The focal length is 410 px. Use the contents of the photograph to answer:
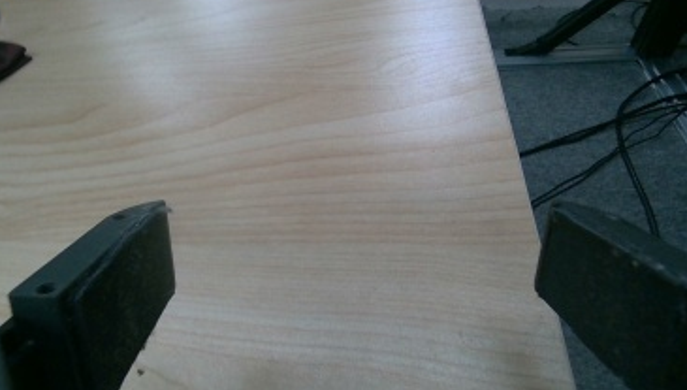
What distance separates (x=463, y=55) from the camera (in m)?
0.20

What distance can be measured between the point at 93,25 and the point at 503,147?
0.913 ft

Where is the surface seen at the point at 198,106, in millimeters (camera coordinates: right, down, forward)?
(-72, -44, 199)

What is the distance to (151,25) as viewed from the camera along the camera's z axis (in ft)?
0.86

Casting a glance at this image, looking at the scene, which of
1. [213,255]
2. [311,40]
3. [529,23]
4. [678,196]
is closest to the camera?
[213,255]

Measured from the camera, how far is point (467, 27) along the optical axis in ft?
0.69

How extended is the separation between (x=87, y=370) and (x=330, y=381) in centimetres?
7.0

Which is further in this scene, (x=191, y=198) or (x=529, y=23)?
(x=529, y=23)

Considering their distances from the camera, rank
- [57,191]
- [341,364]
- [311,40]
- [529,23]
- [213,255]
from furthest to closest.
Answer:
1. [529,23]
2. [311,40]
3. [57,191]
4. [213,255]
5. [341,364]

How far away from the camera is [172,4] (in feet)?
0.91

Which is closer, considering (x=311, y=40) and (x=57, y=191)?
(x=57, y=191)

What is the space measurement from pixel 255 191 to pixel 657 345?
0.13 metres

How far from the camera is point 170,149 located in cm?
18.2

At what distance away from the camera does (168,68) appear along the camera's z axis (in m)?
0.23

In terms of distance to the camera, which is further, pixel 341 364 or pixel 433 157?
pixel 433 157

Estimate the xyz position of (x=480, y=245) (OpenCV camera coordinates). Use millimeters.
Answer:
(45, 17, 136)

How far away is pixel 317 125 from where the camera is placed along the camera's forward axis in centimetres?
18.0

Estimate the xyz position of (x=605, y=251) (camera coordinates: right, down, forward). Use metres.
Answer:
(0.048, 0.011, 0.078)

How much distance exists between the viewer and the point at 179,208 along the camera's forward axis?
0.526 feet

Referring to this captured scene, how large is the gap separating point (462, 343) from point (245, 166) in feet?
0.35

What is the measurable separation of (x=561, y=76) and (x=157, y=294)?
47.69 inches

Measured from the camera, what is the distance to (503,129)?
0.16 meters

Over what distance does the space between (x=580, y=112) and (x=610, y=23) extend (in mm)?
349
